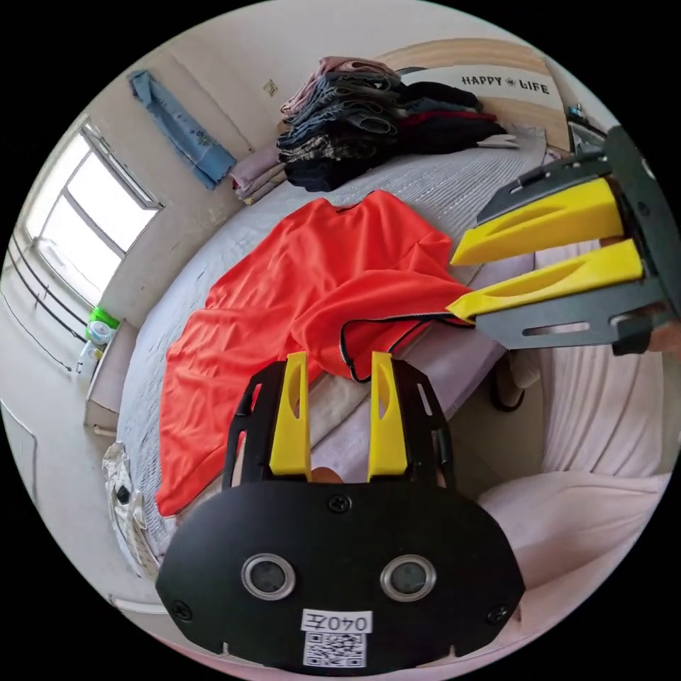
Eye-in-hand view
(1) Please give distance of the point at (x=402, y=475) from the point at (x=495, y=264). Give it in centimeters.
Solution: I get 26.7 centimeters.
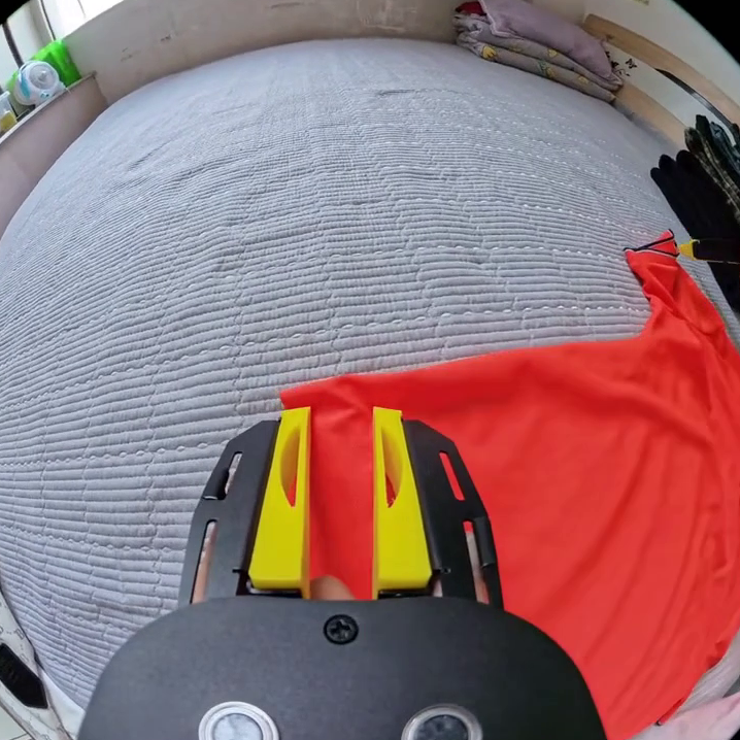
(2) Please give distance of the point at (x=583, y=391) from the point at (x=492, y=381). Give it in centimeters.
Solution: I get 8.3 centimeters.
